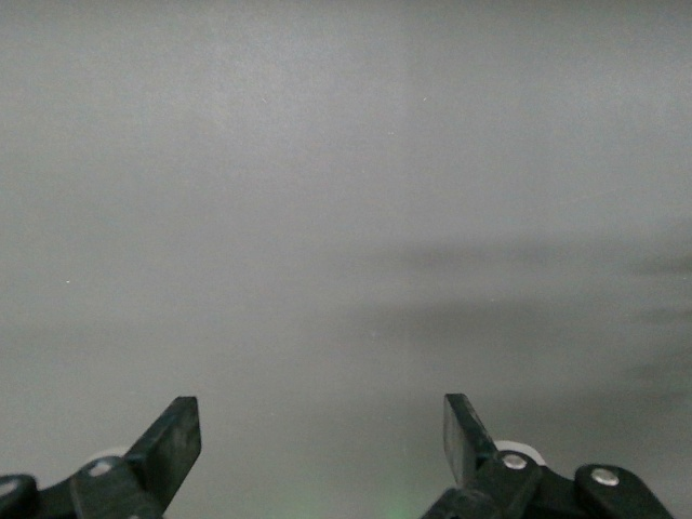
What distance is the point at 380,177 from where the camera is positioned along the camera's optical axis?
0.490 metres

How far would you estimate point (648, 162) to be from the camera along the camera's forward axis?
480 millimetres

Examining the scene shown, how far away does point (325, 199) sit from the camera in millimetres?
498

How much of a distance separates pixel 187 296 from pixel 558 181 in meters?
0.474

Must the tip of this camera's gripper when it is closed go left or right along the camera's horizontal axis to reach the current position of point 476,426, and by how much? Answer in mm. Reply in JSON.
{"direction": "right", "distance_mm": 48}

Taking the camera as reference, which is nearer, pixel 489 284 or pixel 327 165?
pixel 327 165

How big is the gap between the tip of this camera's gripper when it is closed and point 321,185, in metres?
0.365

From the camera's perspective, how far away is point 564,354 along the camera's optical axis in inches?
21.36

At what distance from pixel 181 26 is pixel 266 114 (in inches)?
5.05

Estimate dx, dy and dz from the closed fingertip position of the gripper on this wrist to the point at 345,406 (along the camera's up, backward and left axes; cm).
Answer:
(-13.0, -40.4, -0.5)

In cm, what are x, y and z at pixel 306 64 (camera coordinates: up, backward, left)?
(22.1, -46.1, 4.7)

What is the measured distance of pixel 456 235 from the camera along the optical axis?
506 millimetres

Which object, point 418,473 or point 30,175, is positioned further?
point 418,473

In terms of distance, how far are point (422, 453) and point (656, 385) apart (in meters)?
0.325

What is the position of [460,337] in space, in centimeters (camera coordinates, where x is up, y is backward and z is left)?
(-9.5, -53.9, -14.3)

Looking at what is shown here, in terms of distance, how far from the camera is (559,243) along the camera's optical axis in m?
0.506

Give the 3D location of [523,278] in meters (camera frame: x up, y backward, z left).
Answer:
(-0.018, -0.518, -0.216)

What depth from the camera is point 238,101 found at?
1.549ft

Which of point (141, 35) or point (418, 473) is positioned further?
point (418, 473)

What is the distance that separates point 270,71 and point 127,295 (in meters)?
0.330

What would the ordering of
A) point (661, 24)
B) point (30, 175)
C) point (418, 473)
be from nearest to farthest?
point (661, 24) → point (30, 175) → point (418, 473)

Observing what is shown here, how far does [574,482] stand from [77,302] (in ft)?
1.957

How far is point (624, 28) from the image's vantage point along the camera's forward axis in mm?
446

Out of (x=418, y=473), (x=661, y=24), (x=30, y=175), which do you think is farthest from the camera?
(x=418, y=473)

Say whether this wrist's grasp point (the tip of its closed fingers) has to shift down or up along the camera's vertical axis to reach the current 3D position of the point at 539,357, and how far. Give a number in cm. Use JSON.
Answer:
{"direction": "down", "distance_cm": 5.9}

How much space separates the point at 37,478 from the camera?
607 millimetres

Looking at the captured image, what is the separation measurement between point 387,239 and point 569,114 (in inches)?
9.77
